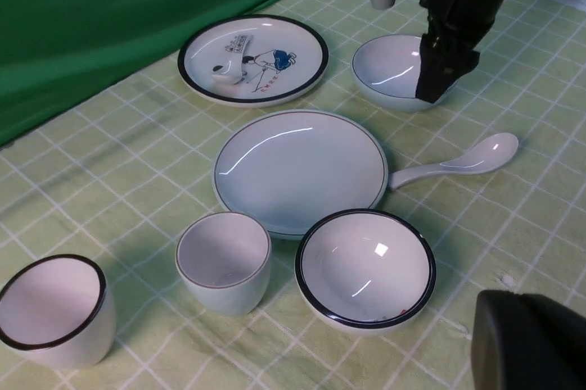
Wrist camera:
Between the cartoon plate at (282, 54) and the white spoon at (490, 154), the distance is 30.2 centimetres.
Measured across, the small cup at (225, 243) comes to 7.2 centimetres.
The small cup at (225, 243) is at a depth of 43.0 centimetres.
